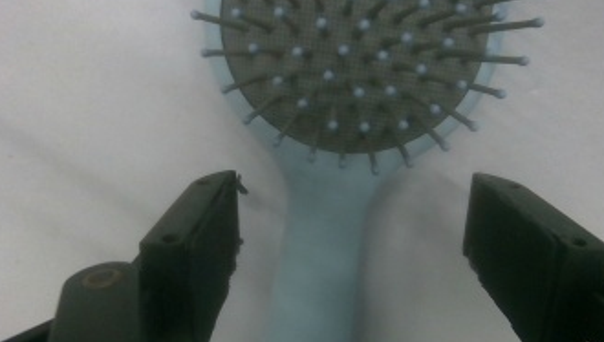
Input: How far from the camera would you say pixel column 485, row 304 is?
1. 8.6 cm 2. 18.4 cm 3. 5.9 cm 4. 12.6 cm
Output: 4.
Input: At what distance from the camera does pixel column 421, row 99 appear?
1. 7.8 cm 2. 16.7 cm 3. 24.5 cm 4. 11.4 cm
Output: 1.
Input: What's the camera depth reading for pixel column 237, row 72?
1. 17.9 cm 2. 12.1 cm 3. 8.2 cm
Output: 3.
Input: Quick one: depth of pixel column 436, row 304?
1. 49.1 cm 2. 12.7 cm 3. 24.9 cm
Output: 2.
